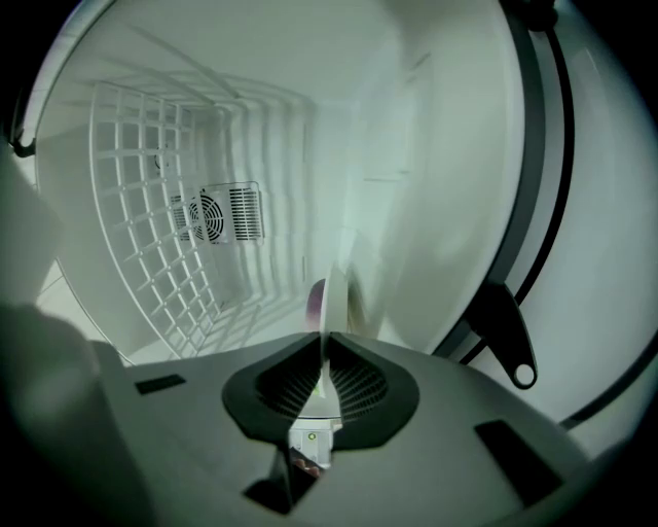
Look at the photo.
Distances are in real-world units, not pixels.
The straight-line distance between point (x=296, y=244) and point (x=268, y=330) is 15.8 centimetres.
The straight-line distance between point (x=262, y=326) and point (x=259, y=201) is 21.2 centimetres.
The straight-line distance between point (x=220, y=157) and point (x=218, y=154) is 0.6 centimetres.
Point (x=262, y=326) and point (x=220, y=157) differ in depth, and the closer of them is point (x=220, y=157).
Comparing point (x=359, y=388) with point (x=218, y=154), the object at greater depth is point (x=218, y=154).
Point (x=268, y=330) sits 24.5 centimetres from the camera.
Along the camera's viewing axis, point (x=296, y=244) is 26.1 centimetres out.
